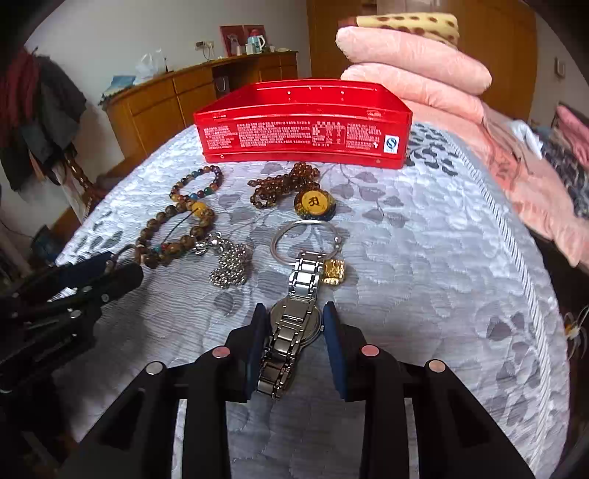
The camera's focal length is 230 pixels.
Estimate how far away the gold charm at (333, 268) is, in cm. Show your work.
Physical span ≈ 1.7 cm
Opposite edges: (332, 285), (335, 259)
Apparent span = √((335 − 332)² + (285 − 259)²) = 26 px
Depth = focal length × physical span ÷ apparent span = 230 × 1.7 ÷ 26 = 15.0 cm
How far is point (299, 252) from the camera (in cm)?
15.8
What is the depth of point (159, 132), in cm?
122.4
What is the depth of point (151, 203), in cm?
21.6
